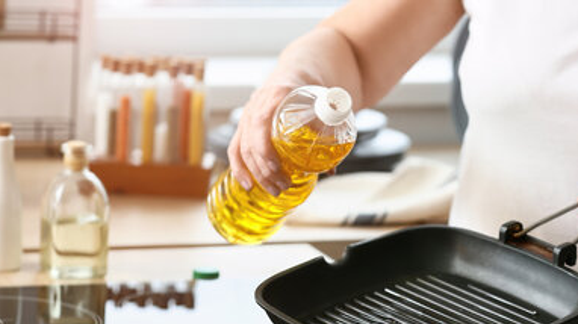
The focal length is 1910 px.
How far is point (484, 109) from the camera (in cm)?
184.1
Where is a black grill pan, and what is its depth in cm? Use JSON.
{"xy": [431, 305], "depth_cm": 169.3}
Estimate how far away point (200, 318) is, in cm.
182.5
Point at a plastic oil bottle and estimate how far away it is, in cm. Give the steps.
Location: (300, 158)
Edges: (224, 236), (347, 93)
Size in the image = √((347 − 224)² + (236 − 93)²) = 189 px
Physical size ≈ 17.1 cm
Depth = focal length × physical size / size in the image = 1910 × 17.1 / 189 = 172.8 cm
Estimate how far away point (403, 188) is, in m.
2.352
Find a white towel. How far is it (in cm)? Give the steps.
Location: (382, 197)
Edges: (289, 215), (456, 185)
Size in the image = √((456 − 289)² + (215 − 185)²) = 170 px
Physical size ≈ 20.5 cm
Depth = focal length × physical size / size in the image = 1910 × 20.5 / 170 = 230.3 cm
